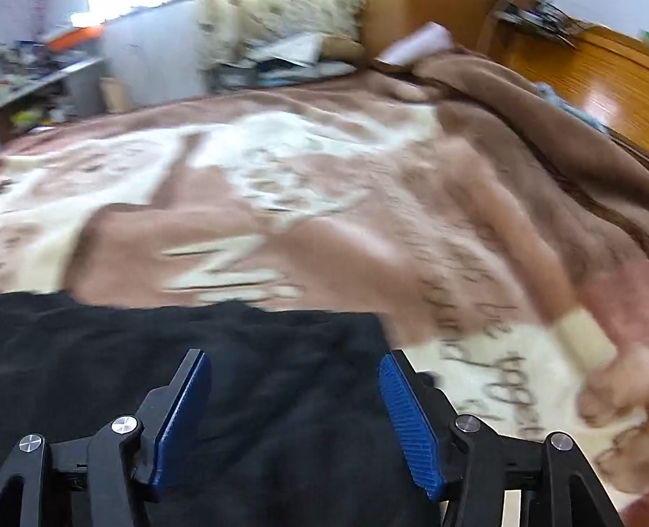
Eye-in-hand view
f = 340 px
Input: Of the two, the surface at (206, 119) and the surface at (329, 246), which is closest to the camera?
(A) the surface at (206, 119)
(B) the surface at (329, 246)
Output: (B)
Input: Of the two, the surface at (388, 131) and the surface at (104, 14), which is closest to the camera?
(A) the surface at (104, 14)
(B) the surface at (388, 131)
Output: (B)
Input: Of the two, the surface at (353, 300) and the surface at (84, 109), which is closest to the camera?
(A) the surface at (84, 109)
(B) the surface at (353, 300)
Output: (B)
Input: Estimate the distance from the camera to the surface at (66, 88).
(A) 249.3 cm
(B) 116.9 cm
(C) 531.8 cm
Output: (B)
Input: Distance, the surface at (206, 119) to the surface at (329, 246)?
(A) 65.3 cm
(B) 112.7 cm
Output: (A)
